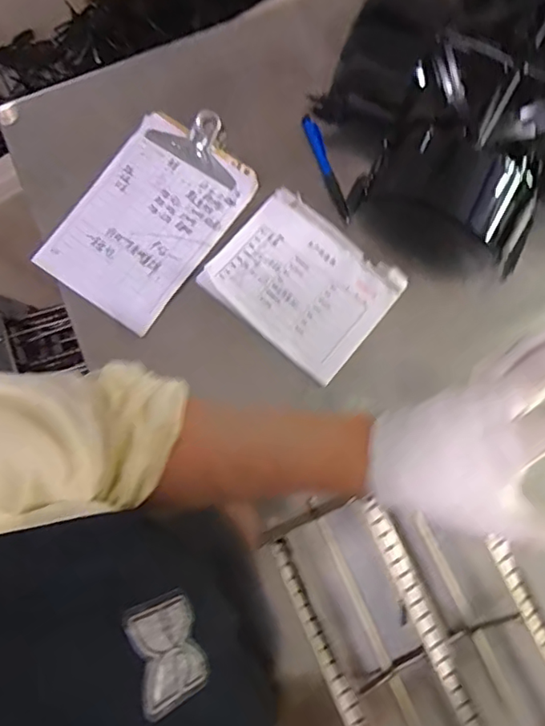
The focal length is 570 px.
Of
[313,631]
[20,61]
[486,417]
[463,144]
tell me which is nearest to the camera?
[486,417]

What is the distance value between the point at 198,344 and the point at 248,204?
162 mm

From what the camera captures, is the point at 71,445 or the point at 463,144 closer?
the point at 71,445

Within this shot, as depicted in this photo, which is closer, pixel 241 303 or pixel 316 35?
pixel 241 303

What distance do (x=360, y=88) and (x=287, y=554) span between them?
0.492 metres

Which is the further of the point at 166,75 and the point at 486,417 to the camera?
the point at 166,75

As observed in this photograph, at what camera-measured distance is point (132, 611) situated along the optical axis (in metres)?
0.282

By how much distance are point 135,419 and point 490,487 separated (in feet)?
0.720

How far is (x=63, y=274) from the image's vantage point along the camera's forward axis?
0.590 meters

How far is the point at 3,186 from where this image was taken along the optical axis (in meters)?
0.727

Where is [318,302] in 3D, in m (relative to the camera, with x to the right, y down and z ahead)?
(0.048, -0.064, 0.598)

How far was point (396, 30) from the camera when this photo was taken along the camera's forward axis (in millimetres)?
585

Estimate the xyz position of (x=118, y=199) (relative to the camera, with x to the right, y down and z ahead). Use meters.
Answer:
(-0.167, -0.176, 0.614)

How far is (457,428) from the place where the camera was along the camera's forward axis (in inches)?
13.03

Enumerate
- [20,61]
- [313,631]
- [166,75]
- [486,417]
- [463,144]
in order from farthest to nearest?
1. [20,61]
2. [166,75]
3. [463,144]
4. [313,631]
5. [486,417]

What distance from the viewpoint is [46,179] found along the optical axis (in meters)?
0.746

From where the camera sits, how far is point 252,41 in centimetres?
71.5

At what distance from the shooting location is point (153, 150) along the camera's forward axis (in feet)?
2.047

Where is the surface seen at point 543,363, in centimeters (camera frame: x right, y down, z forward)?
(14.7, 0.0, 30.8)

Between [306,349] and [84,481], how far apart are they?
1.009 ft

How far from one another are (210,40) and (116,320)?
1.235ft

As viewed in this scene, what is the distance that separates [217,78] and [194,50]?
56 mm

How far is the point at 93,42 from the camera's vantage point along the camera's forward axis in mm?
1322
